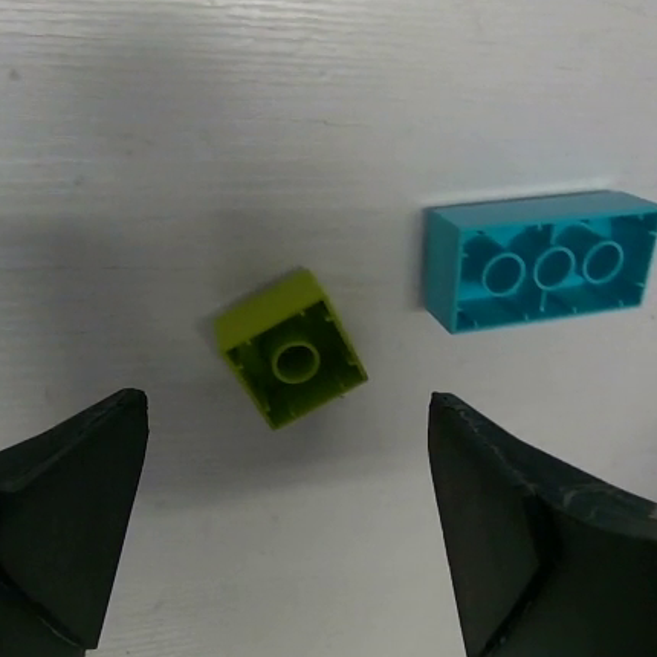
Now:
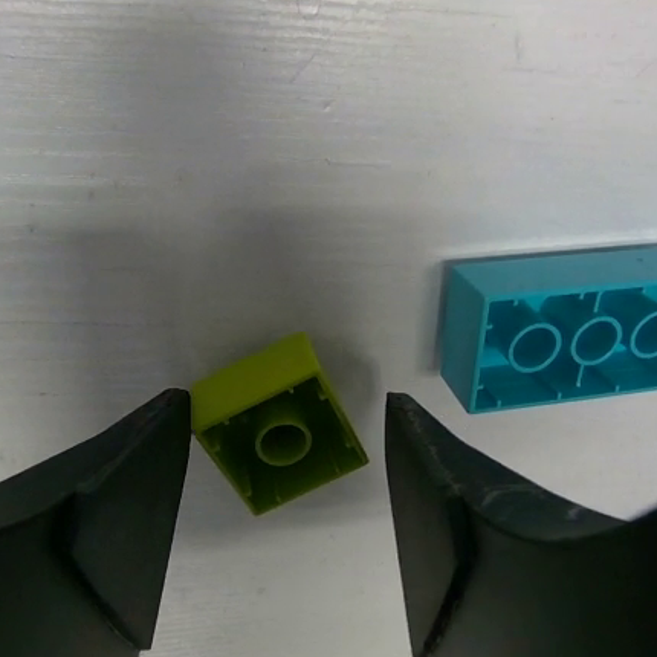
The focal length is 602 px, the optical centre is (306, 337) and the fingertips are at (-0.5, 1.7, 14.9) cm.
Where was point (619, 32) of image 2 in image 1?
[560, 10]
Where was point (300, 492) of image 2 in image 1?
[311, 408]
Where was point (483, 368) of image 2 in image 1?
[461, 294]
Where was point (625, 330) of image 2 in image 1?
[578, 259]
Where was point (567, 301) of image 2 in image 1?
[528, 233]
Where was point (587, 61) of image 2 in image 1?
[536, 34]
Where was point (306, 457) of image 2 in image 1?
[315, 375]
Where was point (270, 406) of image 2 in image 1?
[284, 330]
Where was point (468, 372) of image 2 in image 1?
[448, 297]
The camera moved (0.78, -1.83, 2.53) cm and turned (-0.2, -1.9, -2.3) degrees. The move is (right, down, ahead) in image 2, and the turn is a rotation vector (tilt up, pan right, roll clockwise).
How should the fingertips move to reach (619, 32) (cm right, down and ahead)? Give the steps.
Same point in image 1: (560, 10)
Lens distortion: small
Without the rotation = (560, 10) rotated by (0.2, 1.9, 2.3) degrees = (598, 13)
Disparity in x = 598 - 619 = -21 px
Pixels from centre = 598 - 306 = 292 px
Depth = (focal length · move right - pixels from centre · move ahead) / disparity = (602 · 0.78 - 292 · 2.53) / (-21) = (469.56 - 738.76) / (-21) = -269.2 / (-21) = 12.8 cm
Right of the camera ≈ 6.8 cm
Down from the camera ≈ -6.6 cm
From the fingertips = (right, down, depth) - fingertips = (6.8, -6.6, 12.8) - (-0.5, 1.7, 14.9) = (7.3, -8.3, -2.1) cm
Between the fingers? no
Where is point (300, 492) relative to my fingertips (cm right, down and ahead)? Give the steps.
Same point in image 1: (311, 408)
Lens distortion: small
Without the rotation = (311, 408) rotated by (0.2, 1.9, 2.3) degrees = (328, 406)
Disparity in y = 406 - 492 = -86 px
Pixels from centre = 406 - 337 = 69 px
Depth = (focal length · move down - pixels from centre · move ahead) / disparity = (602 · (-1.83) - 69 · 2.53) / (-86) = (-1101.66 - 174.57) / (-86) = -1276.23 / (-86) = 14.8 cm
Right of the camera = (x - centre x) · depth / focal length = (300 - 306) · 14.8 / 602 = -0.1 cm
Down from the camera = (y - centre y) · depth / focal length = (492 - 337) · 14.8 / 602 = 3.8 cm
From the fingertips = (right, down, depth) - fingertips = (-0.1, 3.8, 14.8) - (-0.5, 1.7, 14.9) = (0.4, 2.1, -0.1) cm
Between the fingers? maybe
